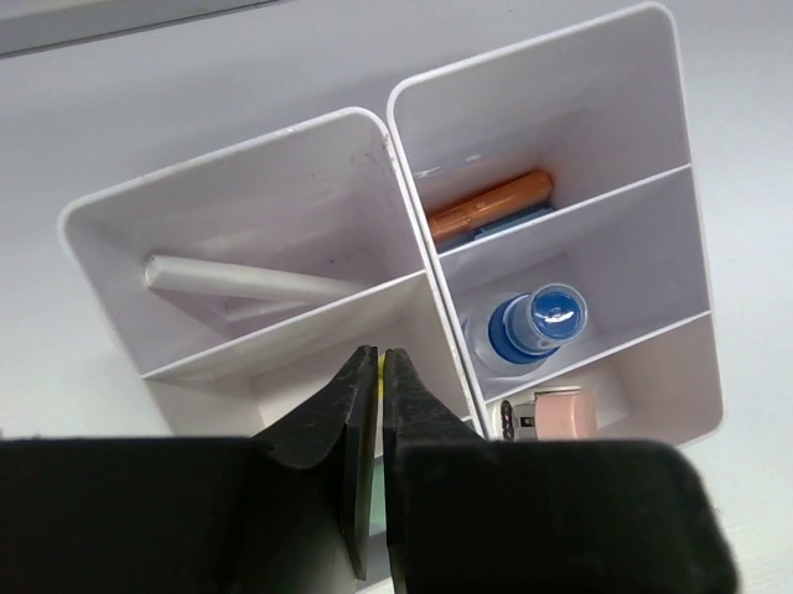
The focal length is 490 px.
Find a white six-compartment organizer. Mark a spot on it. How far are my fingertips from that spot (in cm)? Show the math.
Where the fingertips would meet: pixel (380, 356), depth: about 14.9 cm
White six-compartment organizer: pixel (324, 197), depth: about 18.2 cm
Forward = object depth - fingertip depth = 18.2 - 14.9 = 3.3 cm
Right of the fingertips: about -2.3 cm
Down from the fingertips: about -5.6 cm
Total distance = sqrt(forward^2 + right^2 + down^2) = sqrt(3.3^2 + (-2.3)^2 + (-5.6)^2) = 6.9 cm
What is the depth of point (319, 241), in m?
0.23
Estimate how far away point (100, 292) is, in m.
0.14
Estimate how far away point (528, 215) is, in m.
0.26
